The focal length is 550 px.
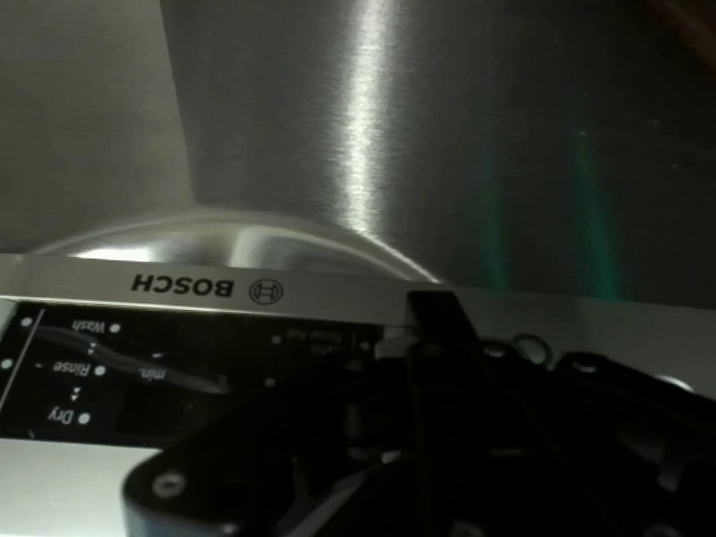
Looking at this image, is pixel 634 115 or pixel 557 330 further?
pixel 634 115

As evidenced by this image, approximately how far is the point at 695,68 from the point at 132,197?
382mm

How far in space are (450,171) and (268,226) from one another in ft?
0.323

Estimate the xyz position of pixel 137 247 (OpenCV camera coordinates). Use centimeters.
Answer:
(-8.8, -0.8, 21.5)

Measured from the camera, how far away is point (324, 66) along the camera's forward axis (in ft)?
1.150

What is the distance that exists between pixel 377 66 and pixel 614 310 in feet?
0.752

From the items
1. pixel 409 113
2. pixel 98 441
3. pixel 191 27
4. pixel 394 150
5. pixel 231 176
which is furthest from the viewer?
pixel 191 27

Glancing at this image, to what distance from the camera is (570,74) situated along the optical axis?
1.205 ft

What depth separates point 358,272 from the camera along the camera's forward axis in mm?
218

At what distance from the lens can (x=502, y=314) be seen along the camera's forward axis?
7.38 inches

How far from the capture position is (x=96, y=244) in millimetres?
214

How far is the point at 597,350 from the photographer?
0.599 ft

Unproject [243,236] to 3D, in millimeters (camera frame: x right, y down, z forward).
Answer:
(-48, -13, 227)

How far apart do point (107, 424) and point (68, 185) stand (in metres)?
0.138

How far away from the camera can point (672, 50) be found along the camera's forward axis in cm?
41.4

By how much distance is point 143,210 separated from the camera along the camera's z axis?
0.768 feet

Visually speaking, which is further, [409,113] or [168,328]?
[409,113]

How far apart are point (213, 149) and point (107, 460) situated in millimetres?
171

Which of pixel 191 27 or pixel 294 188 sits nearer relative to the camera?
pixel 294 188

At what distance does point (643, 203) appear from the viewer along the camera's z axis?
268 mm

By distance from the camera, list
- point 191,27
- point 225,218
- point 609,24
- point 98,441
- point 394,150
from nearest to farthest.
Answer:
point 98,441
point 225,218
point 394,150
point 191,27
point 609,24

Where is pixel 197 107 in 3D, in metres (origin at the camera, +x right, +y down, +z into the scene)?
(-0.090, -0.090, 0.301)

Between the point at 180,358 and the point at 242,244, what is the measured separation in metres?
0.070
